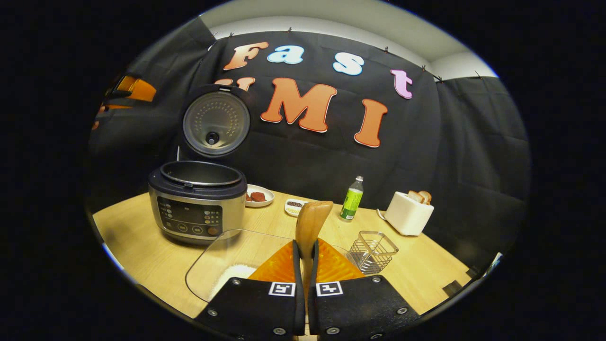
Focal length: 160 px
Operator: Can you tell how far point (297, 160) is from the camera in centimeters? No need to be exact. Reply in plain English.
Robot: The depth is 79 centimeters.
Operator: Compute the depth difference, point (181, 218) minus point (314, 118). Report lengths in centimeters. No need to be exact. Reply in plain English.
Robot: Close to -53 centimeters.
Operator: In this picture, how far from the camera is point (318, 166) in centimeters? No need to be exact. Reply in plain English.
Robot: 79 centimeters, roughly.
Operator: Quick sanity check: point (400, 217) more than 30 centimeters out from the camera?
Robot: yep
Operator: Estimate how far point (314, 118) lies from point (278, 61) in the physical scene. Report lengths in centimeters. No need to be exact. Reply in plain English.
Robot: They're about 50 centimeters apart.
